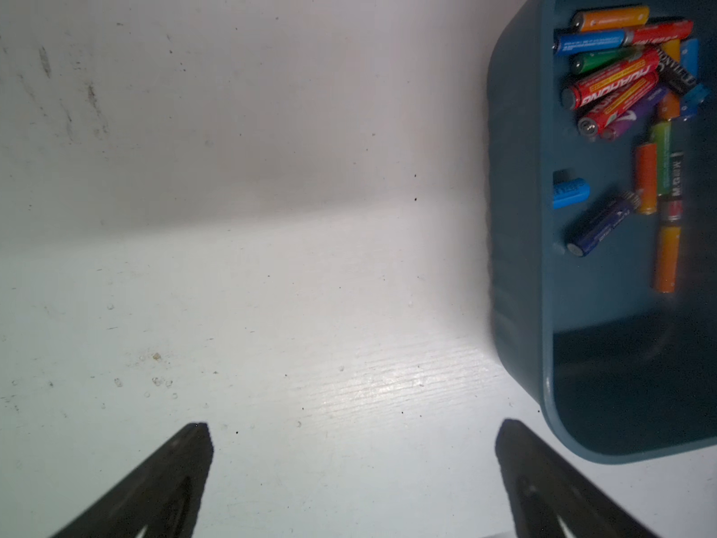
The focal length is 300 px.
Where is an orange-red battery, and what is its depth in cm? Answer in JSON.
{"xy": [598, 19], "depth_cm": 17.5}
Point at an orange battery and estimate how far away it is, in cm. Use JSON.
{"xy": [645, 152], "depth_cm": 19.3}
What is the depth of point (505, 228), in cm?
17.2
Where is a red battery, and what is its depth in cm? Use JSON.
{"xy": [612, 77], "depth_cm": 17.4}
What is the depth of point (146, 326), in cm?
18.0
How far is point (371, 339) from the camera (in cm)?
19.9
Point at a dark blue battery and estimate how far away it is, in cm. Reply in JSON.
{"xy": [624, 202], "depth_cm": 19.3}
